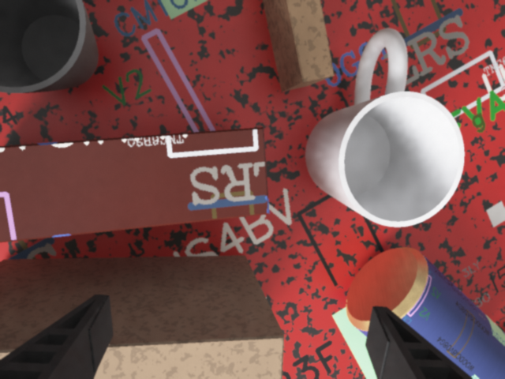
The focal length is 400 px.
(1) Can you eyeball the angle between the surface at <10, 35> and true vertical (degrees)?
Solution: 8
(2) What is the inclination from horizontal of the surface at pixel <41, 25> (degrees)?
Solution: 0
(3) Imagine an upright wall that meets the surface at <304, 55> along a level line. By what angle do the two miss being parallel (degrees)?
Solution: 90
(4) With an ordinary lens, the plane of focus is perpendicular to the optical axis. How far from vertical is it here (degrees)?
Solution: 78
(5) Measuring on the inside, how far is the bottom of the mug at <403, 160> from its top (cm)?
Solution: 6.8
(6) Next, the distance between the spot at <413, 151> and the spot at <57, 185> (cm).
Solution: 20.8
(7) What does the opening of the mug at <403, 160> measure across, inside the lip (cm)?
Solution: 6.6
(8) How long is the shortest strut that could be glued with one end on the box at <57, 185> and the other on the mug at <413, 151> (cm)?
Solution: 4.3
